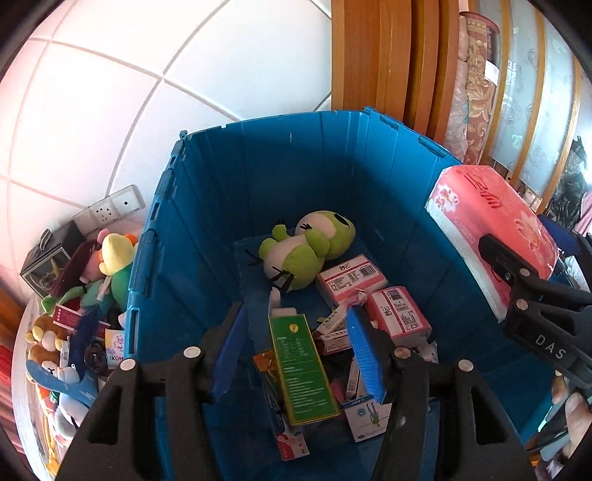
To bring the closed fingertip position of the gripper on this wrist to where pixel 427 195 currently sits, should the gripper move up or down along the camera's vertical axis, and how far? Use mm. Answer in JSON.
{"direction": "up", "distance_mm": 122}

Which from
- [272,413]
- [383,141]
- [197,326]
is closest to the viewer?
[197,326]

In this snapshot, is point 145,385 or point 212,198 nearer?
point 145,385

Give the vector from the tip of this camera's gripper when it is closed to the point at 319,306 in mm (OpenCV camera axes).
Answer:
(49, 74, 298)

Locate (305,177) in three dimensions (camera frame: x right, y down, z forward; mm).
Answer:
(24, -164, 493)

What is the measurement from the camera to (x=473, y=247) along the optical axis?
122 millimetres

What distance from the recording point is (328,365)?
0.305m

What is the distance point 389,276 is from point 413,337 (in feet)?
0.554

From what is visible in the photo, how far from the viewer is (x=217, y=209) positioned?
429 mm

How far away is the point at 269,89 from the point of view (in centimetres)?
48.8

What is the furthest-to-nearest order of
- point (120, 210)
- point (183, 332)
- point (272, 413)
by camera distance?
point (120, 210)
point (272, 413)
point (183, 332)

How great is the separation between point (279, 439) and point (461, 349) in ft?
1.016

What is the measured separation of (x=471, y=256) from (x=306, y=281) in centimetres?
30.9

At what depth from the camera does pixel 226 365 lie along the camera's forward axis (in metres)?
0.076

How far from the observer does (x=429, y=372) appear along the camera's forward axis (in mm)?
63

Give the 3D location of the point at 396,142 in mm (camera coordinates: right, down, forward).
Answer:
(182, -194, 347)

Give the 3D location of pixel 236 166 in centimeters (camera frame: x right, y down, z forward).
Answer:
(-11.9, -17.1, 43.2)

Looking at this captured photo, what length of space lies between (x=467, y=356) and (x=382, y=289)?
0.203 meters

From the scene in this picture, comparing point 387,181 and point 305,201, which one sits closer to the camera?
point 387,181

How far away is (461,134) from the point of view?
60.1cm

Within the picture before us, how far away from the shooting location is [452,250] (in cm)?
28.3

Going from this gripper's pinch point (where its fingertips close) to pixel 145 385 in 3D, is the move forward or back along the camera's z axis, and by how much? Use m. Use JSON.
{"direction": "back", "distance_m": 0.073}

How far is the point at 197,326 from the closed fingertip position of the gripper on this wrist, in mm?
111

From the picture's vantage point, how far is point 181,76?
36.9cm

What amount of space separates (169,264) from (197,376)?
0.132 meters

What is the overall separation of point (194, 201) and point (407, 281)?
0.398 m

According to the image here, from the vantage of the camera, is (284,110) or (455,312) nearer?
(455,312)
